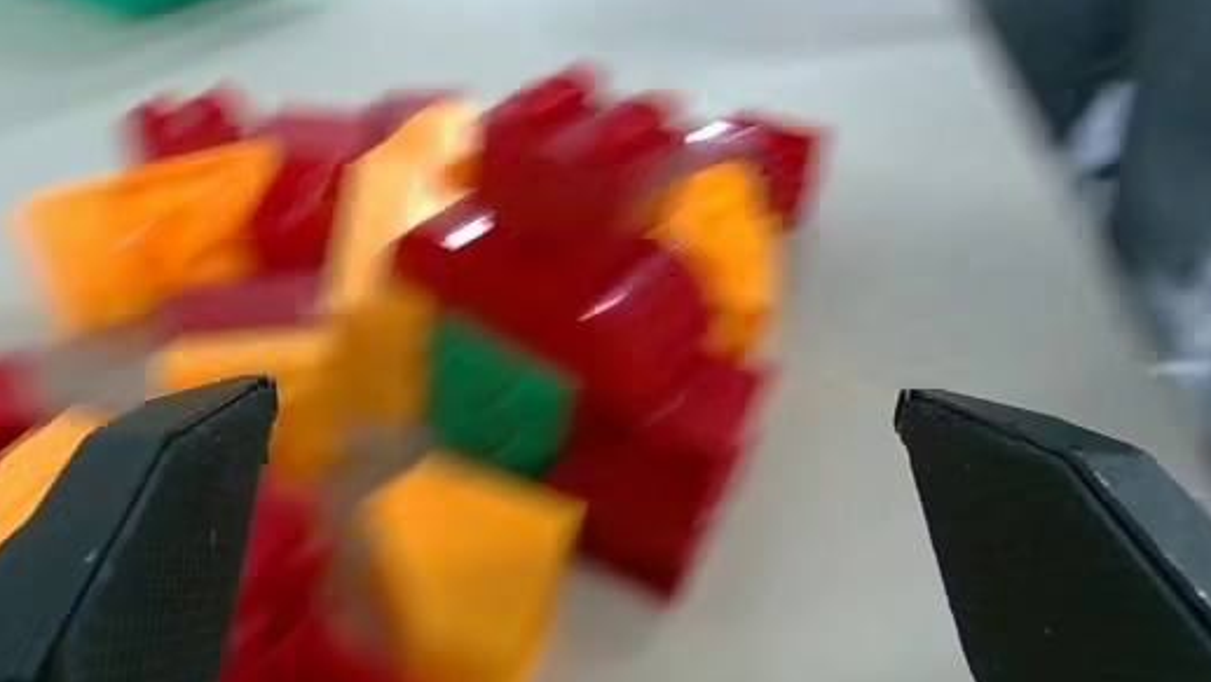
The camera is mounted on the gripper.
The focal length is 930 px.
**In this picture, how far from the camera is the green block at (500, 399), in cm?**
about 17.1cm

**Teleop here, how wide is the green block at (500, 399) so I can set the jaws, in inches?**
about 1.2in

